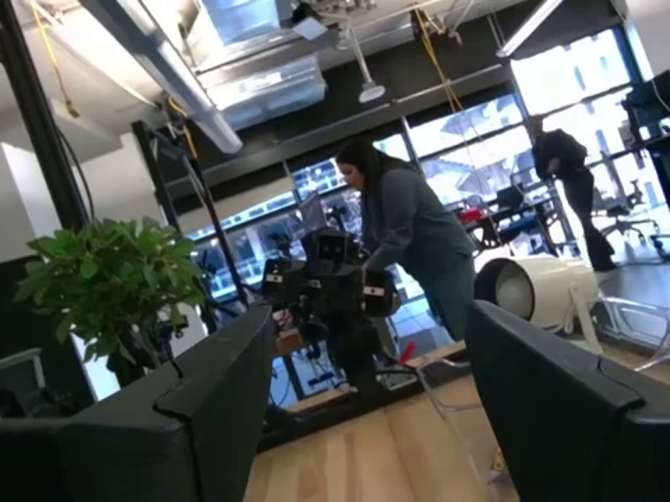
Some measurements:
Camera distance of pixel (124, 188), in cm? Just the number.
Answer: 375.1
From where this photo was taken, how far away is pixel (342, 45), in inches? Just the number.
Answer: 169.5
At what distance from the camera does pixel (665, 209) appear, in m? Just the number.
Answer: 4.416
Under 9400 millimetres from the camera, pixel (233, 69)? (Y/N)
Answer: Y
